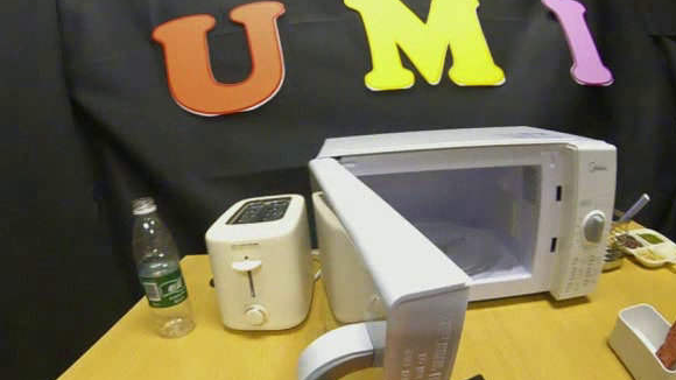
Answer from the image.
In terms of distance to the camera, which is greater: pixel (399, 118) or pixel (408, 286)?
=> pixel (399, 118)
Which is closer: pixel (417, 7), pixel (309, 335)?
=> pixel (309, 335)
Let me know the depth of pixel (232, 188). (in cm) Roughly is fine.
=> 82
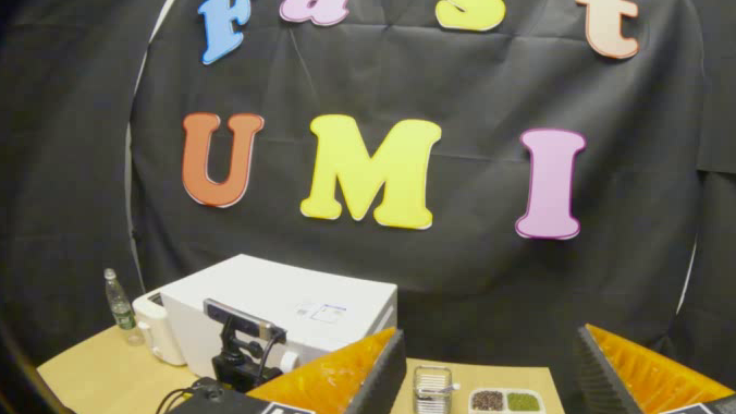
In terms of distance to the camera, which is greater: pixel (272, 275) or pixel (315, 230)?
=> pixel (315, 230)
Let me know the depth of pixel (529, 346). (in cm) Roughly is fine.
=> 80
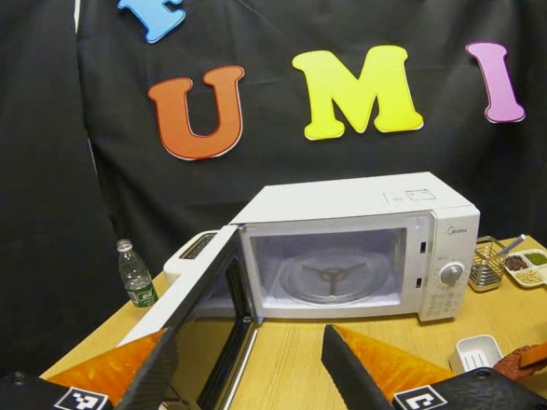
In terms of distance to the camera, which is greater: pixel (390, 68) or pixel (185, 225)?
=> pixel (185, 225)
Let me know the depth of pixel (372, 149). (in cm) Roughly is fine.
=> 82
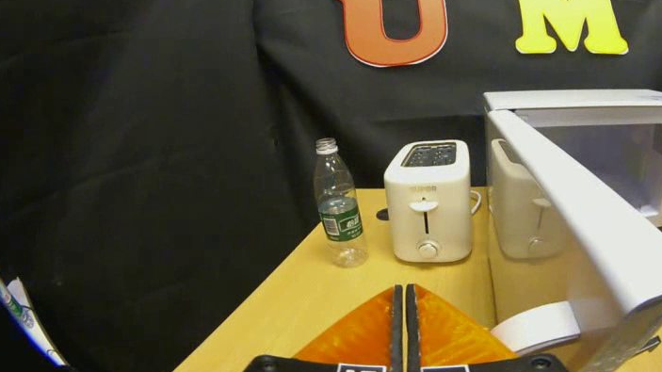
In terms of distance to the camera, which is greater: pixel (448, 255) or pixel (366, 126)?
=> pixel (366, 126)
Let me know the depth of pixel (304, 308). (in cm) Roughly is fine.
=> 39
